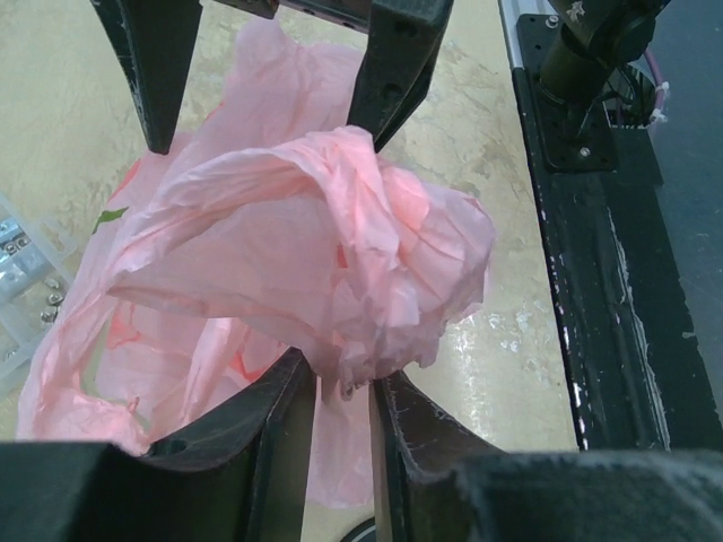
How far do you reckon point (556, 95) is from point (550, 168), in m? Just the number.
0.077
How much farther than point (134, 80) is point (538, 193) from the camera, in m? Just the number.
0.235
What's the range from the camera to point (550, 168), in m? Just the number.
0.450
Distance of point (556, 95) from the lens, in m? Just the number.
0.466
Report the depth value at point (585, 69). Answer in m. Just the number.
0.428
Estimate depth: point (54, 501). Answer in m. Just the number.
0.031
How far off is point (71, 27) from whoever took this picture, in m? Just the number.
0.484
Between point (538, 193) and point (134, 80), how far is it, in m? Just the number.
0.350
